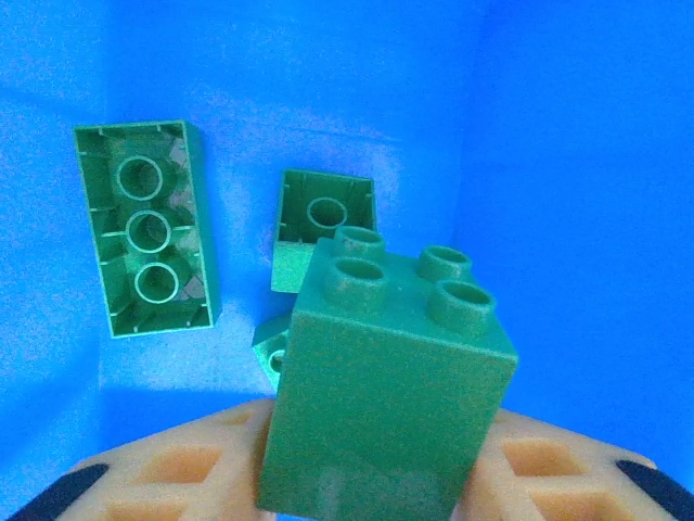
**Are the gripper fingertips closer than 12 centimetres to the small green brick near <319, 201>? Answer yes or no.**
yes

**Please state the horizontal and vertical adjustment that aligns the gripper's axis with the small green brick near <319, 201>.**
1.3 centimetres to the left and 2.9 centimetres up

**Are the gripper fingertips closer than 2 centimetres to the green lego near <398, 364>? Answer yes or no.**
no

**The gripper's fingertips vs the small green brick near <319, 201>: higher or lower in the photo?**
lower

